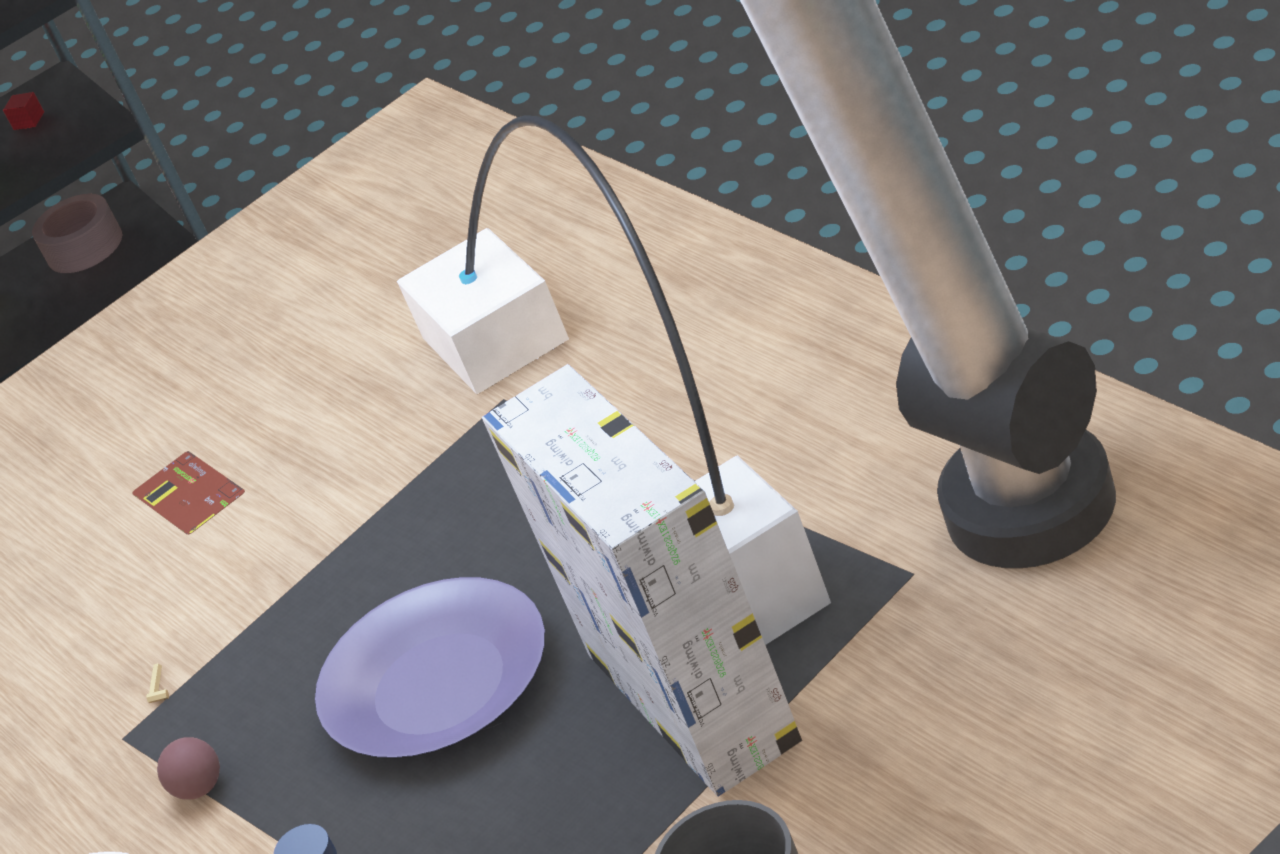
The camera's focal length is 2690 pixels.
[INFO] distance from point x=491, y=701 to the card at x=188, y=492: 0.39 meters.
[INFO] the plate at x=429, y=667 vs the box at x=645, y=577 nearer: The box.
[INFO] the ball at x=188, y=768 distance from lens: 1.71 meters.
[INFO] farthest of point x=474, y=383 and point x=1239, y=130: Point x=1239, y=130.
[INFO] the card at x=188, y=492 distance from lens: 1.99 meters.
